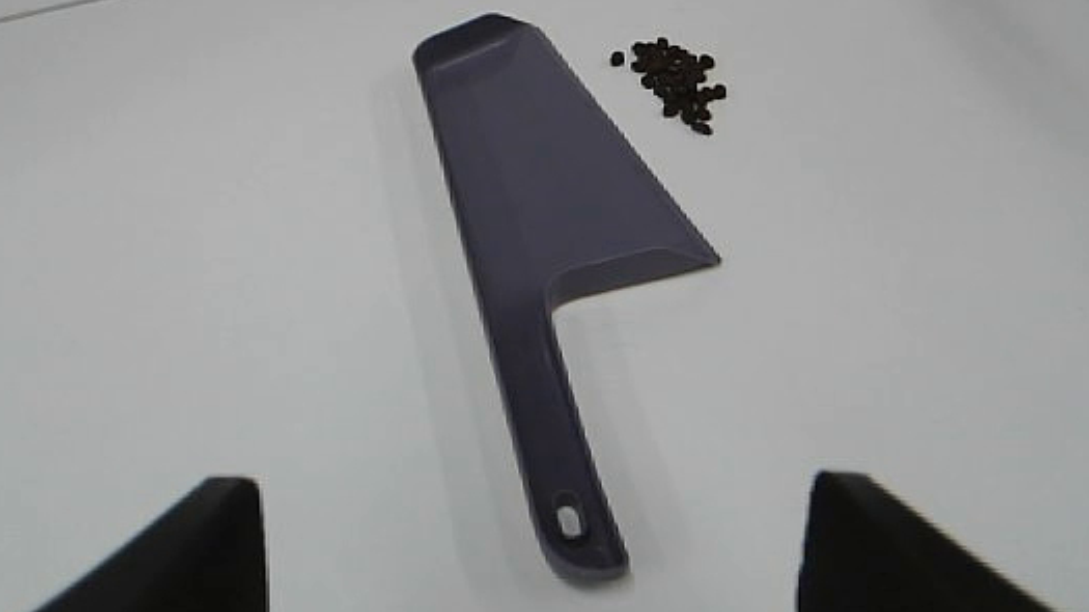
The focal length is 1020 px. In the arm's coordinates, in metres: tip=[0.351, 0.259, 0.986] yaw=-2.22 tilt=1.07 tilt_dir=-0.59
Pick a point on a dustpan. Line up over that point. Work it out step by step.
Dustpan: pixel (546, 223)
Where the gripper would land: below the picture
Offset right in the picture ≈ -0.012 m
Offset up in the picture ≈ 0.295 m
Picture right, in the arm's axes = (cos(yaw), sin(yaw)) = (cos(-2.22), sin(-2.22)) = (-0.605, -0.797)
Picture up, in the arm's axes = (-sin(yaw), cos(yaw)) = (0.797, -0.605)
Move = offset right × picture right + offset up × picture up = -0.012 × (-0.605, -0.797) + 0.295 × (0.797, -0.605) = (0.242, -0.169) m
Target = tip + move = (0.351, 0.259) + (0.242, -0.169) = (0.593, 0.090) m
Distance to move = √(0.242² + (-0.169)²) = 0.295 m
Already lined up (within 0.02 m)? 0.295 ≥ 0.02, so no
